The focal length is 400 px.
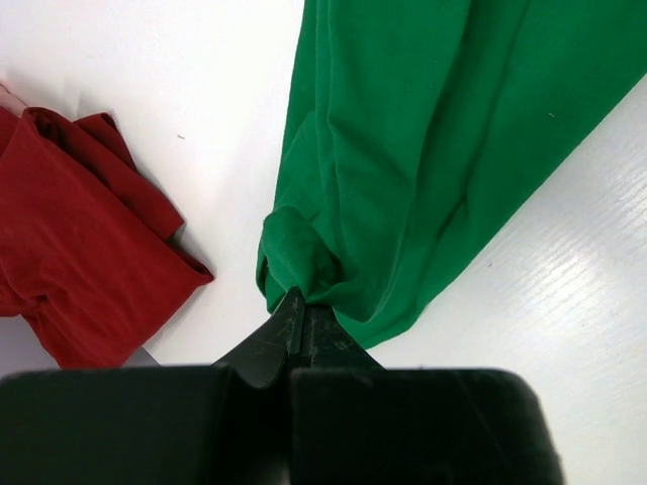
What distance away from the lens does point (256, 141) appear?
256 millimetres

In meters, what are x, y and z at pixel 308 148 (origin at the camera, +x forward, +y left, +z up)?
(0.222, 0.010, 0.056)

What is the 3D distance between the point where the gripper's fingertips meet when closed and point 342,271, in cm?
1.6

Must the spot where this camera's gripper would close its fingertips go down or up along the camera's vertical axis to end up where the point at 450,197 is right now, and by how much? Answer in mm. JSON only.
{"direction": "up", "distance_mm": 43}

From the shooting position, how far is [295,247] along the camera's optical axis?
15.3 centimetres

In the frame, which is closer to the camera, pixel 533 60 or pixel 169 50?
pixel 533 60

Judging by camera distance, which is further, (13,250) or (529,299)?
(13,250)

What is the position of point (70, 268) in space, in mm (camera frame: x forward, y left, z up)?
(335, 219, -17)

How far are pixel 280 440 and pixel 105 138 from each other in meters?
0.331

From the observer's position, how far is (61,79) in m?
0.332

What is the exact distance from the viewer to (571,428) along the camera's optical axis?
0.738 feet

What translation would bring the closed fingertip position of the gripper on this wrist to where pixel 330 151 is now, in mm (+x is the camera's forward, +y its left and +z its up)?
(49, -8, 65)

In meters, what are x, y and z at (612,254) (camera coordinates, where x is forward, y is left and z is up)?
(0.179, -0.131, -0.003)

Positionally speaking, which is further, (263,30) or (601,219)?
(263,30)

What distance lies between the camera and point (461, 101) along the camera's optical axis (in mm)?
181

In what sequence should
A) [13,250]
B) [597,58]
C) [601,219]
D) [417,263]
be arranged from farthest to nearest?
[13,250], [417,263], [601,219], [597,58]

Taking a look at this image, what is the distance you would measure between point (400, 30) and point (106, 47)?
0.236m

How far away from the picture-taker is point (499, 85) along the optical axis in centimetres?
17.3

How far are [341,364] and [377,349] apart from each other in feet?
0.683

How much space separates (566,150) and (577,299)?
0.248 ft

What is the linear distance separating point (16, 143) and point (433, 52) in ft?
1.021

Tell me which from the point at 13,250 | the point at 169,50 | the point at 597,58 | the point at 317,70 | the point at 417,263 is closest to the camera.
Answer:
the point at 597,58

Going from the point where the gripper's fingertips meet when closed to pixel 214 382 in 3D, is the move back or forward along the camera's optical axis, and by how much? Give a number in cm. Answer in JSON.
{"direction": "back", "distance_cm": 11.5}

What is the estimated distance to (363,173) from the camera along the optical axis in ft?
0.603

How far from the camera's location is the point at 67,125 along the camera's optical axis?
0.308m

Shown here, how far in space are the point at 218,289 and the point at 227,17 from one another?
0.678 feet

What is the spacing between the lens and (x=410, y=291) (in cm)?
23.7
